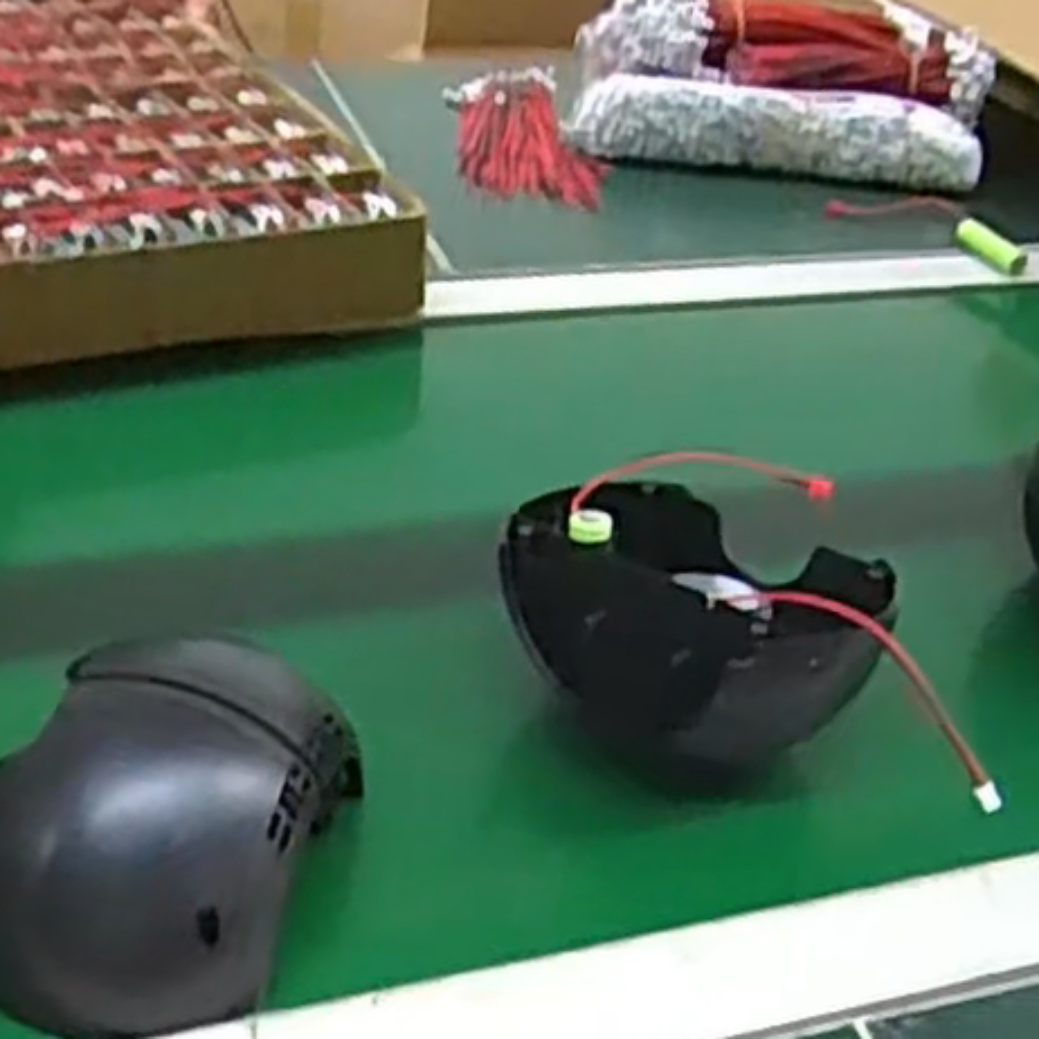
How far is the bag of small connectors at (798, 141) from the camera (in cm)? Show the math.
Edges: (571, 109), (982, 151)
Actual size ≈ 26.8 cm
Size in pixels = sqrt((982 - 571)^2 + (151 - 109)^2) = 413 px
Focal length ≈ 1520 px
Distance from the camera = focal length * actual size / size in pixels = 1520 * 26.8 / 413 = 98.6 cm
